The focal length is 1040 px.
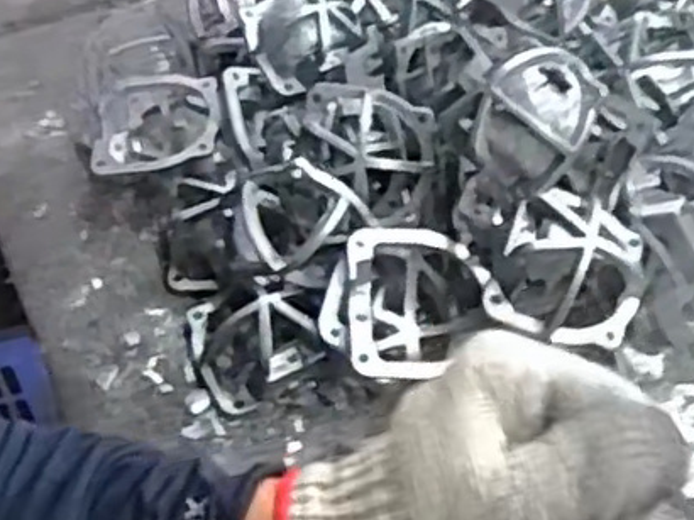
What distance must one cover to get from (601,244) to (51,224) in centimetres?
34.3

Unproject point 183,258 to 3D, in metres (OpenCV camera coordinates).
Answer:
(-0.099, -0.002, 0.636)

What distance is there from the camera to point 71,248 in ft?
2.10

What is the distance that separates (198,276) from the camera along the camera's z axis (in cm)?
63.2

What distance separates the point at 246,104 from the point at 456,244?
7.66 inches

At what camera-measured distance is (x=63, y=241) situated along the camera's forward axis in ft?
2.12

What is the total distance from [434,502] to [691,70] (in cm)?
41.7

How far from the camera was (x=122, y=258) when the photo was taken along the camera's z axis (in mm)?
636

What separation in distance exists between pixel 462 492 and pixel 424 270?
0.927ft

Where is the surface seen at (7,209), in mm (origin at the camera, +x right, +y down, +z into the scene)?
(-214, -33, 661)

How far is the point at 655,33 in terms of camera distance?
0.63m

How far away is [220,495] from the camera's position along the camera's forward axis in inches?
14.12

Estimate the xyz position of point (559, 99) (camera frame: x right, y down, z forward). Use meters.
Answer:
(0.112, -0.085, 0.539)

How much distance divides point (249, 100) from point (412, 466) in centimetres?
40.1

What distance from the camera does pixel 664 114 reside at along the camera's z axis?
635 mm

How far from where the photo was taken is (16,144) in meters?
0.70

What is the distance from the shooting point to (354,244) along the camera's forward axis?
1.826 feet
